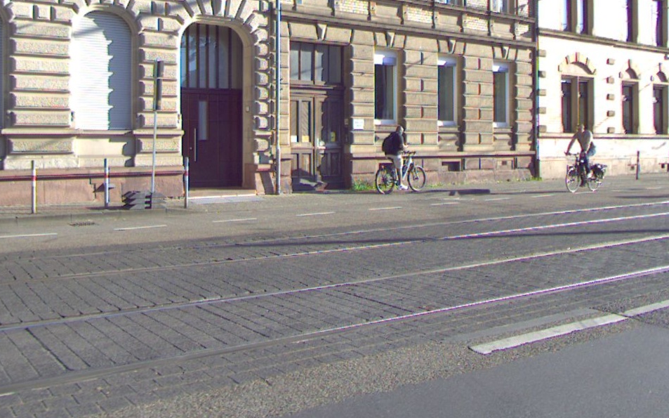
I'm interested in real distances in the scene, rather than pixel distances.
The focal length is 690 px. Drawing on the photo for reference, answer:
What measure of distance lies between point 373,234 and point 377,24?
35.1ft

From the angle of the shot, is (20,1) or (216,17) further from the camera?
(216,17)

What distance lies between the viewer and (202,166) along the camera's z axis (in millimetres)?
17706

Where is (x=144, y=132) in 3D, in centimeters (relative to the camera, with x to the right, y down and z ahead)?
(-433, -166, 1541)

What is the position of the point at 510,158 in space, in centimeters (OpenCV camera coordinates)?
(588, -169, 2397)

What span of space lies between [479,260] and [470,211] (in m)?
5.64

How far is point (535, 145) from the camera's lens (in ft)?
81.1

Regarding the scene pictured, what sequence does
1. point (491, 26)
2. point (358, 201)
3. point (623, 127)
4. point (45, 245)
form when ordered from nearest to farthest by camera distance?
point (45, 245)
point (358, 201)
point (491, 26)
point (623, 127)

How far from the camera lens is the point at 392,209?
14258mm

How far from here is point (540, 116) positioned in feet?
81.4

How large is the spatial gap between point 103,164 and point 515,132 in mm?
15125

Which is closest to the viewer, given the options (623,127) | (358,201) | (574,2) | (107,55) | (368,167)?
(107,55)

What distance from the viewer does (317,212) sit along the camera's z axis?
1350 centimetres

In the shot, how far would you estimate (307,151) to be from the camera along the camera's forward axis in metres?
18.8

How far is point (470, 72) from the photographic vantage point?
22.4 meters

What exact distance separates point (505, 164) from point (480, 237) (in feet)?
46.1

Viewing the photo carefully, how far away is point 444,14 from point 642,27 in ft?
39.0

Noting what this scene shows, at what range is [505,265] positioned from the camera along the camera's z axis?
817 centimetres

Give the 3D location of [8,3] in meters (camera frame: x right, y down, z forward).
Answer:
(-6.61, -3.98, 13.14)

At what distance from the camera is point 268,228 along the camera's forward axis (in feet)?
36.6

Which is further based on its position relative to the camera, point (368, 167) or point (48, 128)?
point (368, 167)

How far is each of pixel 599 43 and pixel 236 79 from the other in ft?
51.5

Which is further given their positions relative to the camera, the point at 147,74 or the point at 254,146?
the point at 254,146
